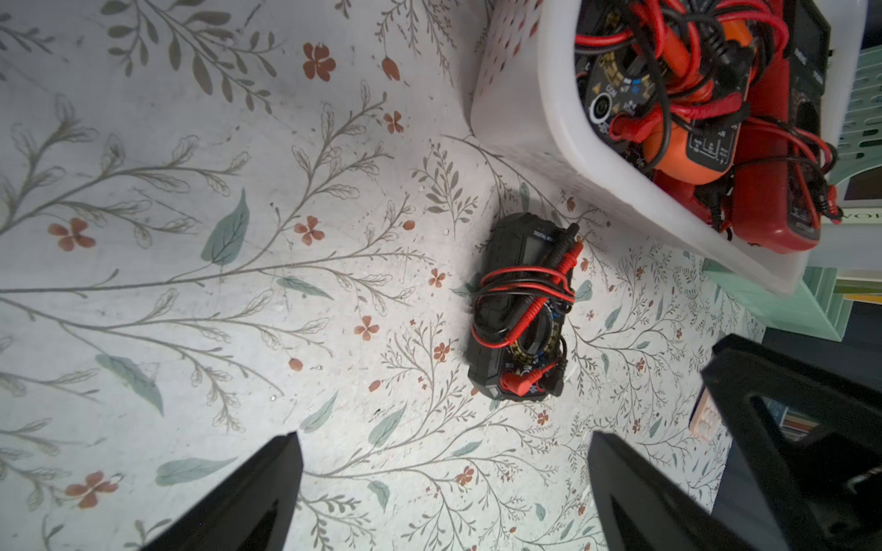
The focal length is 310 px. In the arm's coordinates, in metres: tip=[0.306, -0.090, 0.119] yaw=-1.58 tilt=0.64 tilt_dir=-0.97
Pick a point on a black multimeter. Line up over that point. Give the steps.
Black multimeter: pixel (528, 238)
Where the gripper would land: (349, 346)
Error right in the picture: about 0.113 m
Error up in the picture: about 0.060 m
Picture right, in the arm's axes = (cos(yaw), sin(yaw)) = (cos(-1.58), sin(-1.58)) = (-0.009, -1.000)
Picture up, in the arm's axes = (-sin(yaw), cos(yaw)) = (1.000, -0.009)
Move = error right * picture right + error up * picture up = 0.113 * (-0.009, -1.000) + 0.060 * (1.000, -0.009) = (0.059, -0.114) m
Target = tip + move = (0.306, -0.090) + (0.059, -0.114) = (0.365, -0.204) m
Distance to move = sqrt(0.059^2 + (-0.114)^2) = 0.128 m
Already lined up (within 0.02 m)? 0.128 >= 0.02, so no
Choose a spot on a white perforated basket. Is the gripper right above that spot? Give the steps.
White perforated basket: pixel (528, 115)
Where the gripper would land: (349, 346)
Error right in the picture: about 0.058 m
Error up in the picture: about 0.109 m
Picture right, in the arm's axes = (cos(yaw), sin(yaw)) = (cos(-1.58), sin(-1.58)) = (-0.009, -1.000)
Picture up, in the arm's axes = (-sin(yaw), cos(yaw)) = (1.000, -0.009)
Move = error right * picture right + error up * picture up = 0.058 * (-0.009, -1.000) + 0.109 * (1.000, -0.009) = (0.108, -0.059) m
Target = tip + move = (0.306, -0.090) + (0.108, -0.059) = (0.414, -0.149) m
Distance to move = sqrt(0.108^2 + (-0.059)^2) = 0.123 m
Lined up (within 0.02 m)? 0.123 >= 0.02, so no
